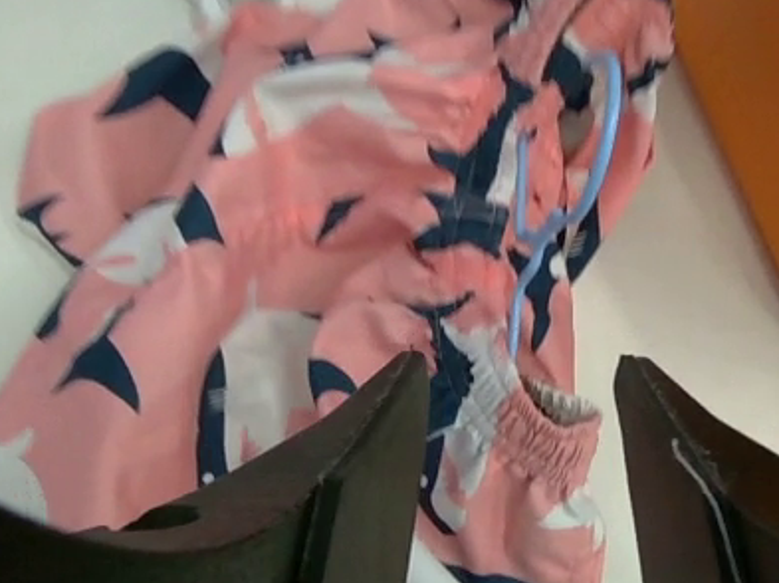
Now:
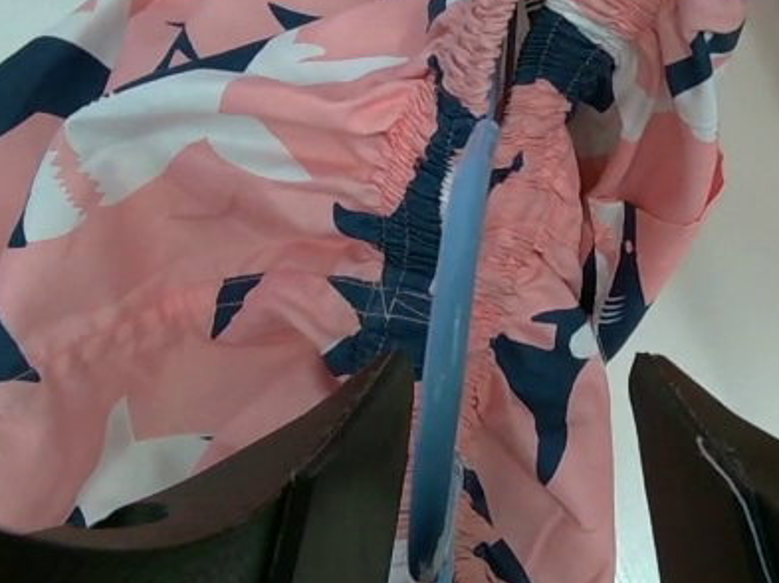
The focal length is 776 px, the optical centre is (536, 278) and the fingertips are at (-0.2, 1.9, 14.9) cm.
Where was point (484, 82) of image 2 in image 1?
[539, 71]
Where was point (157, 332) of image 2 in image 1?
[281, 233]
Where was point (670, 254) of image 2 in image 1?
[620, 200]
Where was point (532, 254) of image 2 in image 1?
[534, 197]
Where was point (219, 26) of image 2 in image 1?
[333, 41]
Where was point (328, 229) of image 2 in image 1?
[423, 159]
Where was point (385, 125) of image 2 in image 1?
[471, 96]
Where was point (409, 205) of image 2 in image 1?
[479, 145]
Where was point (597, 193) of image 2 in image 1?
[573, 164]
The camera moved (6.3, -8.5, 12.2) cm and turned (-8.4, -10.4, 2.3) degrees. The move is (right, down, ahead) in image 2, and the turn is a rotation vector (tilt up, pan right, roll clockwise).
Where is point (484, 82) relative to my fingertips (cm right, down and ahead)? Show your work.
In image 1: (539, 71)
Lens distortion: small
With the camera's turn undone = (539, 71) rotated by (8.4, 10.4, -2.3) degrees = (674, -65)
Shift in x = 674 - 484 = 190 px
Pixels from centre = 674 - 536 = 138 px
Depth = (focal length · move right - pixels from centre · move ahead) / shift = (776 · 6.3 - 138 · 12.2) / 190 = (4888.8 - 1683.6) / 190 = 3205.2 / 190 = 16.9 cm
Right of the camera = (x - centre x) · depth / focal length = (484 - 536) · 16.9 / 776 = -1.1 cm
Down from the camera = (y - centre y) · depth / focal length = (82 - 278) · 16.9 / 776 = -4.3 cm
From the fingertips = (right, down, depth) - fingertips = (-1.1, -4.3, 16.9) - (-0.2, 1.9, 14.9) = (-0.9, -6.2, 2.0) cm
Between the fingers? no
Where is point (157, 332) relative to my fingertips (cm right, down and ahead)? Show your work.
In image 1: (281, 233)
Lens distortion: small
With the camera's turn undone = (281, 233) rotated by (8.4, 10.4, -2.3) degrees = (423, 128)
Shift in x = 423 - 157 = 266 px
Pixels from centre = 423 - 536 = -113 px
Depth = (focal length · move right - pixels from centre · move ahead) / shift = (776 · 6.3 - (-113) · 12.2) / 266 = (4888.8 - (-1378.6)) / 266 = 6267.4 / 266 = 23.6 cm
Right of the camera = (x - centre x) · depth / focal length = (157 - 536) · 23.6 / 776 = -11.5 cm
Down from the camera = (y - centre y) · depth / focal length = (332 - 278) · 23.6 / 776 = 1.6 cm
From the fingertips = (right, down, depth) - fingertips = (-11.5, 1.6, 23.6) - (-0.2, 1.9, 14.9) = (-11.3, -0.3, 8.7) cm
Between the fingers? no
